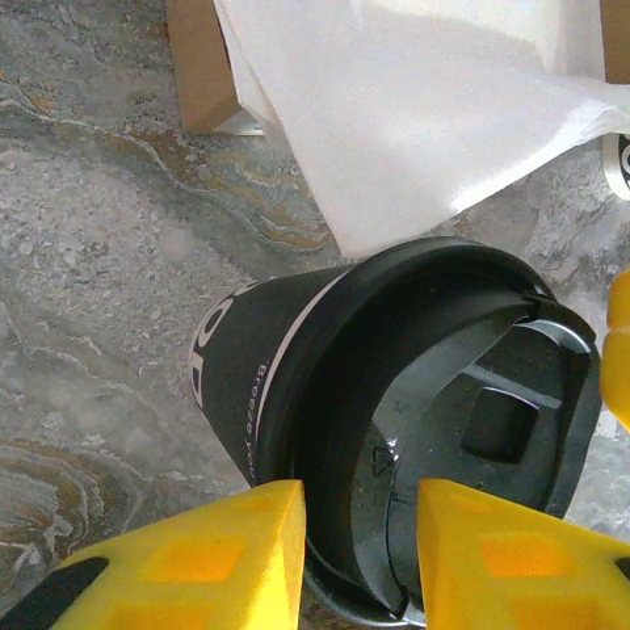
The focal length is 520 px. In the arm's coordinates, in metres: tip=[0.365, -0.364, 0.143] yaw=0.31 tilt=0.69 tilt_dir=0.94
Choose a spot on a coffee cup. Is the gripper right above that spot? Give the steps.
Coffee cup: pixel (320, 381)
Going straight down, the gripper lands at: (360, 509)
Gap right in the picture: about -0.003 m
Gap up in the picture: about 0.023 m
Picture right, in the arm's axes = (cos(yaw), sin(yaw)) = (cos(0.31), sin(0.31)) = (0.952, 0.305)
Picture up, in the arm's axes = (-sin(yaw), cos(yaw)) = (-0.305, 0.952)
Move = gap right * picture right + gap up * picture up = -0.003 * (0.952, 0.305) + 0.023 * (-0.305, 0.952) = (-0.010, 0.021) m
Target = tip + move = (0.365, -0.364) + (-0.010, 0.021) = (0.355, -0.343) m
Length of the move = sqrt((-0.010)^2 + 0.021^2) = 0.023 m
Lined up (within 0.02 m)? 0.023 >= 0.02, so no
